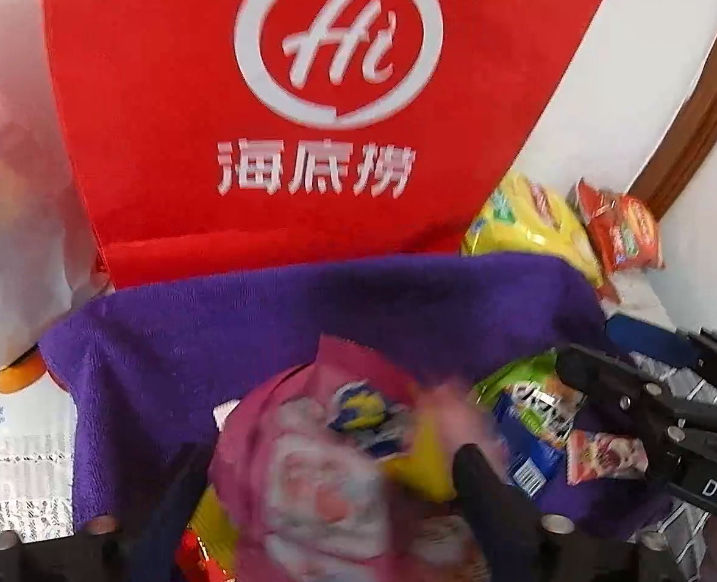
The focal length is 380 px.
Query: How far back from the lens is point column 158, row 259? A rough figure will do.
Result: 178 mm
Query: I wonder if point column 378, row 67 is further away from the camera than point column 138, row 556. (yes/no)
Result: yes
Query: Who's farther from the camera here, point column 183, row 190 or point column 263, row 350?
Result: point column 263, row 350
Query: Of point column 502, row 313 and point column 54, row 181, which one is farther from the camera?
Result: point column 502, row 313
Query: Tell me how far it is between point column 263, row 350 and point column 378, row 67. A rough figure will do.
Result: 148 mm
